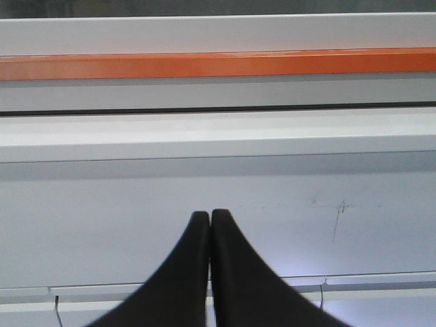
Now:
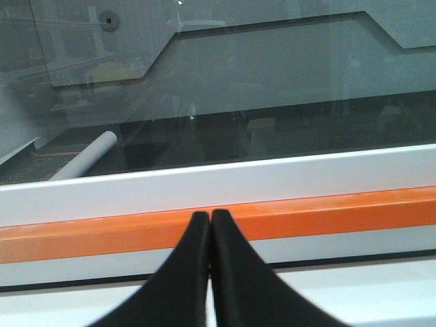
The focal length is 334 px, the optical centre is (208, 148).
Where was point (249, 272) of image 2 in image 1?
on the gripper
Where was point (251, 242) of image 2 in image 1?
[218, 84]
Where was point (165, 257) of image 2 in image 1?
[149, 93]
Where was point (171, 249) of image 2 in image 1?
[154, 86]
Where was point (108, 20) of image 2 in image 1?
out of view
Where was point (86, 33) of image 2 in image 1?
out of view
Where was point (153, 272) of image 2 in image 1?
[139, 106]
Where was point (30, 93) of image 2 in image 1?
out of view
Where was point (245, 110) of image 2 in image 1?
hidden
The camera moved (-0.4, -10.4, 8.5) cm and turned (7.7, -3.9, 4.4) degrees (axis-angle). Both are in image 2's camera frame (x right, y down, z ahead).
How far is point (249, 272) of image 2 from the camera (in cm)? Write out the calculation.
In image 1: it moves with the camera, so can't triangulate
Depth ≈ 7.7 cm
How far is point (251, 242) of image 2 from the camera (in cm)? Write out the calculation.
In image 1: (218, 84)
Lens distortion: small
With the camera's turn undone = (218, 84) rotated by (-7.7, 3.9, -4.4) degrees = (237, 128)
Disparity in y = 128 - 242 = -114 px
Pixels from centre = 128 - 148 = -20 px
Depth = (focal length × move down - pixels from centre × move ahead) / disparity = (334 × (-10.4) - (-20) × 8.5) / (-114) = (-3473.6 - (-170)) / (-114) = -3303.6 / (-114) = 29.0 cm
